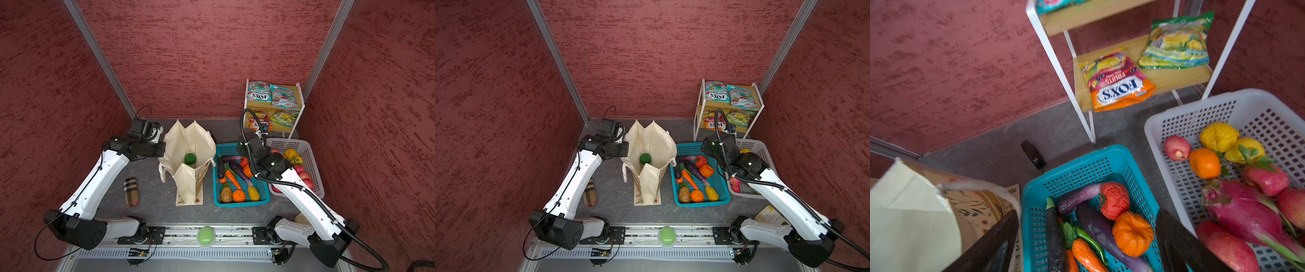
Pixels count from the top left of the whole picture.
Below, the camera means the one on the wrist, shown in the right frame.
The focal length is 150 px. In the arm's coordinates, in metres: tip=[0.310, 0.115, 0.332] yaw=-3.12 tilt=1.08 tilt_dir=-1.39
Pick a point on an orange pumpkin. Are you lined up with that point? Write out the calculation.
Orange pumpkin: at (1132, 233)
Spot straight below the gripper: (1120, 233)
Offset right in the image ≈ 0.021 m
Offset up in the image ≈ 0.001 m
Image right, in the arm's axes = (cos(yaw), sin(yaw)) = (cos(-3.12), sin(-3.12)) = (-1.000, -0.022)
Image up, in the arm's axes = (-sin(yaw), cos(yaw)) = (0.022, -1.000)
Move = offset right × image right + offset up × image up = 0.021 × (-1.000, -0.022) + 0.001 × (0.022, -1.000) = (-0.021, -0.001) m
Target = tip + move = (0.310, 0.115) + (-0.021, -0.001) = (0.289, 0.114) m
Length of the move = √((-0.021)² + (-0.001)²) = 0.021 m
Lined up (within 0.02 m)? 0.021 ≥ 0.02, so no
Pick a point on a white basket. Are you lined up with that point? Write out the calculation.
White basket: at (1176, 110)
Spot straight below the gripper: (1120, 233)
Offset right in the image ≈ 0.160 m
Offset up in the image ≈ 0.222 m
Image right, in the arm's axes = (cos(yaw), sin(yaw)) = (cos(-3.12), sin(-3.12)) = (-1.000, -0.022)
Image up, in the arm's axes = (-sin(yaw), cos(yaw)) = (0.022, -1.000)
Move = offset right × image right + offset up × image up = 0.160 × (-1.000, -0.022) + 0.222 × (0.022, -1.000) = (-0.155, -0.226) m
Target = tip + move = (0.310, 0.115) + (-0.155, -0.226) = (0.155, -0.111) m
Length of the move = √((-0.155)² + (-0.226)²) = 0.274 m
Lined up (within 0.02 m)? 0.274 ≥ 0.02, so no
